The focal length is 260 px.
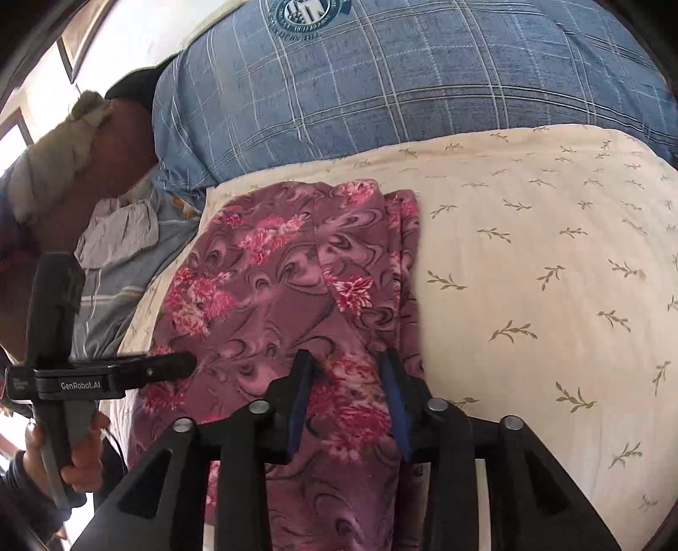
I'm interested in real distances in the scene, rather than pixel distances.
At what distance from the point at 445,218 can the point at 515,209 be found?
6.4cm

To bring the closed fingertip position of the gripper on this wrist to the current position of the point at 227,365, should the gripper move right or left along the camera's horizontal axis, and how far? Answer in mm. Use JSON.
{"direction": "left", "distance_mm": 69}

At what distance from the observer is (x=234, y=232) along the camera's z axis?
0.214 metres

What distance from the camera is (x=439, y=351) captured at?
13.6 centimetres

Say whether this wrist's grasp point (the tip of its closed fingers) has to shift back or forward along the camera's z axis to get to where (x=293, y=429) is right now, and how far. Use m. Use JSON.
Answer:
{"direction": "back", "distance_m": 0.058}

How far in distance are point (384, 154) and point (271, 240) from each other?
8.60 inches

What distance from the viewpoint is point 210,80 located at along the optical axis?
344 millimetres

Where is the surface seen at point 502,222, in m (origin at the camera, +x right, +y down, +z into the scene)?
(0.127, -0.048, 0.174)

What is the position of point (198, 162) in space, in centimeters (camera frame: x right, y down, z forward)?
(-30.1, -25.2, 44.0)

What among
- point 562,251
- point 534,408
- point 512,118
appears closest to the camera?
point 534,408

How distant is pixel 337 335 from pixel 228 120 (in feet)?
1.525

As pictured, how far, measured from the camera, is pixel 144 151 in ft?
1.506

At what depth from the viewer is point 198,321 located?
0.534 feet

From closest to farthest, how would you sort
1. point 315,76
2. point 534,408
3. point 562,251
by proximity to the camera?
point 534,408 < point 562,251 < point 315,76

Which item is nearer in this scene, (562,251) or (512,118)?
(562,251)

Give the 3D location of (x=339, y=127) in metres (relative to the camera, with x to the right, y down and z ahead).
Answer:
(-0.005, -0.235, 0.343)

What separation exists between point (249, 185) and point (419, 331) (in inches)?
15.73

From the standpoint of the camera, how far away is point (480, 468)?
8.9 centimetres

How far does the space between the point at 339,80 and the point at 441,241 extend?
30.1cm

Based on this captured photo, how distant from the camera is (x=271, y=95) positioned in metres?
0.338

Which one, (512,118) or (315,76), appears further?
(315,76)

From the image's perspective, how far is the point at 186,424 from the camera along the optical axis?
0.062m

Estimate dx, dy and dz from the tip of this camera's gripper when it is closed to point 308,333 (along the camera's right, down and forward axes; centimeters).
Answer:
(-1.9, -1.0, 0.4)

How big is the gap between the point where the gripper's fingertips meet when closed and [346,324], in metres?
0.016

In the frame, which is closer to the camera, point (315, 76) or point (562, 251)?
point (562, 251)

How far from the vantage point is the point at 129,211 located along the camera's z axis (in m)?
0.390

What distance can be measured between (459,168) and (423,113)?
0.119 meters
